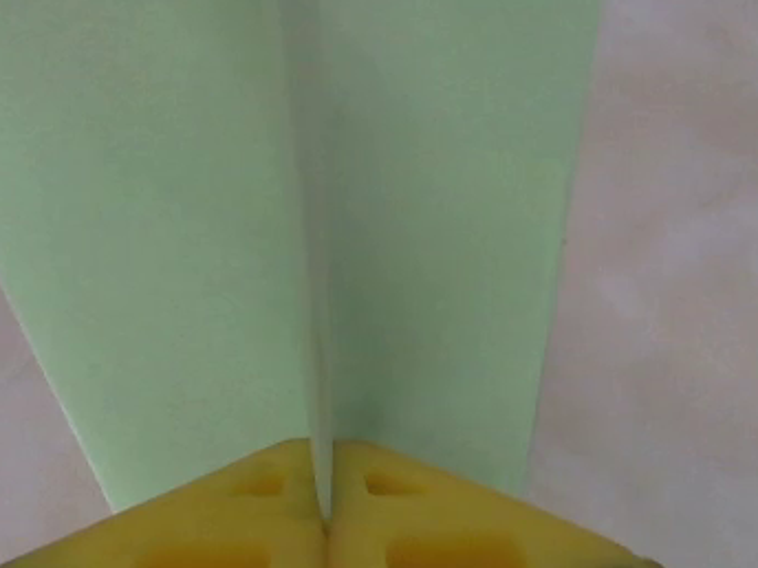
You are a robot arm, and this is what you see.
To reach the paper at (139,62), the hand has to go left.
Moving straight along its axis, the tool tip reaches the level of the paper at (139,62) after 4.6 cm.
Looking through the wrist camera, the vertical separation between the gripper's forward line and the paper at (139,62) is 3.2 cm up.
